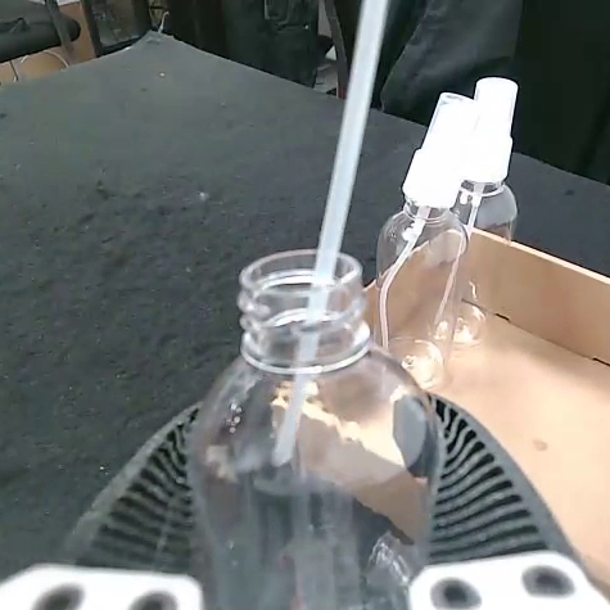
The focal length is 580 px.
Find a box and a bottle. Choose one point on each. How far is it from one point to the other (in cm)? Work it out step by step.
Box: pixel (592, 375), depth: about 30.9 cm
Bottle: pixel (293, 529), depth: about 9.7 cm
Offset in the image plane: about 13.8 cm
Depth offset = 30.9 - 9.7 = 21.2 cm
Total distance = sqrt(offset in the image plane^2 + depth offset^2) = sqrt(13.8^2 + 21.2^2) = 25.3 cm
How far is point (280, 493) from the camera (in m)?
0.096
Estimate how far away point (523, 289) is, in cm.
32.1
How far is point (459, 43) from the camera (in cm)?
58.1
